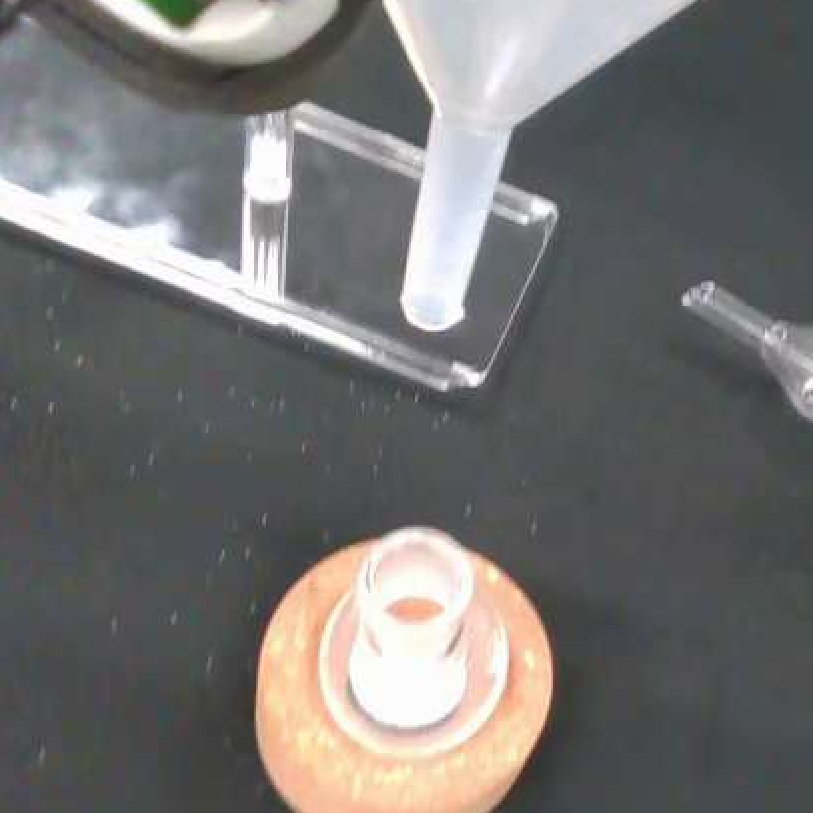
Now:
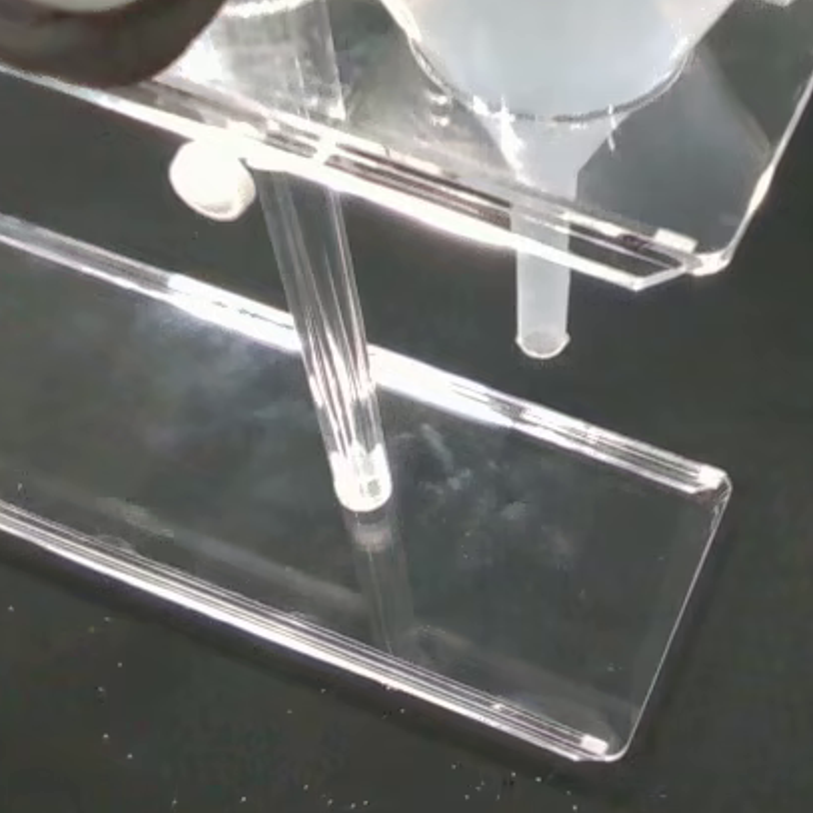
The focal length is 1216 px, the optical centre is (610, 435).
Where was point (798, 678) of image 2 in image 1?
[609, 348]
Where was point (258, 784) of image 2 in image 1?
[191, 387]
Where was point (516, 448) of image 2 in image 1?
[387, 175]
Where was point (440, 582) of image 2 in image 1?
[331, 262]
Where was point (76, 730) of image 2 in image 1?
[32, 340]
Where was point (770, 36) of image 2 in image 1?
out of view
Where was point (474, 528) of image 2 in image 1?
[357, 227]
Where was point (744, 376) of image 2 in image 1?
[566, 146]
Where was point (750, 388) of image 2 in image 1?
[571, 155]
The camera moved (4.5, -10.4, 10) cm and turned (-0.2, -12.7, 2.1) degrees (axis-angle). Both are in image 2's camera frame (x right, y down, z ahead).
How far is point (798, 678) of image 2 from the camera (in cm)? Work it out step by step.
Match in image 1: (609, 348)
Lens distortion: small
Without the rotation = (609, 348) rotated by (0.2, 12.7, -2.1) degrees = (880, 337)
Shift in y = 337 − 678 = -341 px
Pixels from centre = 337 − 435 = -98 px
Depth = (focal length × move down − pixels from centre × move ahead) ÷ shift = (1216 × (-10.4) − (-98) × 10) ÷ (-341) = (-12646.4 − (-980)) ÷ (-341) = -11666.4 ÷ (-341) = 34.2 cm
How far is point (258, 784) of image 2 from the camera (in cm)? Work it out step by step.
Match in image 1: (191, 387)
Lens distortion: small
Without the rotation = (191, 387) rotated by (0.2, 12.7, -2.1) degrees = (474, 395)
Shift in y = 395 − 784 = -389 px
Pixels from centre = 395 − 435 = -40 px
Depth = (focal length × move down − pixels from centre × move ahead) ÷ shift = (1216 × (-10.4) − (-40) × 10) ÷ (-389) = (-12646.4 − (-400)) ÷ (-389) = -12246.4 ÷ (-389) = 31.5 cm
